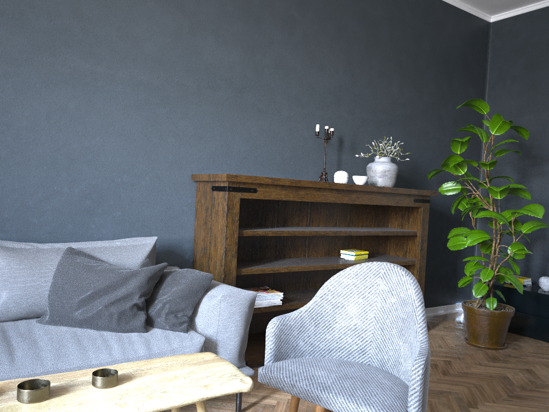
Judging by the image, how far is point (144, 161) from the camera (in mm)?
2858

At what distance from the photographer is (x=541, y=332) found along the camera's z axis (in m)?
3.86

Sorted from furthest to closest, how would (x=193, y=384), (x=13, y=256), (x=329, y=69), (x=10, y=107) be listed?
1. (x=329, y=69)
2. (x=10, y=107)
3. (x=13, y=256)
4. (x=193, y=384)

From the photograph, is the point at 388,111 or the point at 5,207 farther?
the point at 388,111

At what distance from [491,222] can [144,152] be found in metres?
2.75

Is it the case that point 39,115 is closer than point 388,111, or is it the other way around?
point 39,115

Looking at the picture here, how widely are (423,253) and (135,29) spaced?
2621 mm

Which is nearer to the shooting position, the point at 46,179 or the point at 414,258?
the point at 46,179

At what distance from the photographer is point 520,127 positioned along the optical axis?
364 cm

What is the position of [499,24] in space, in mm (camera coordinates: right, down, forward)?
(2260, -1896, 4766)

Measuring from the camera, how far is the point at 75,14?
8.51ft

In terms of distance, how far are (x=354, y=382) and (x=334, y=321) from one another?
32 cm

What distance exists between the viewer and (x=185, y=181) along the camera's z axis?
302cm

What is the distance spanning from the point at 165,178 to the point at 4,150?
88 cm

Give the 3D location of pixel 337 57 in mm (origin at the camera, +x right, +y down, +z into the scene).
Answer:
(489, -1214, 3691)

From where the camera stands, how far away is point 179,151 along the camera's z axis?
9.79ft

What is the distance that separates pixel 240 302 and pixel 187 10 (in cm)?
187

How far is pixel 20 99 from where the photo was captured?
8.08 feet

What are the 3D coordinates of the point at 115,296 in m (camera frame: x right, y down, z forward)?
(-0.70, 0.37, 2.11)

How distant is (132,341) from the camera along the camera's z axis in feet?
6.67

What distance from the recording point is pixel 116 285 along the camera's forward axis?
213 centimetres

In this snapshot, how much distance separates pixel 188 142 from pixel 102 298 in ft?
4.08

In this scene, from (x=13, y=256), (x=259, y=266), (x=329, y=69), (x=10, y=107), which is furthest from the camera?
(x=329, y=69)
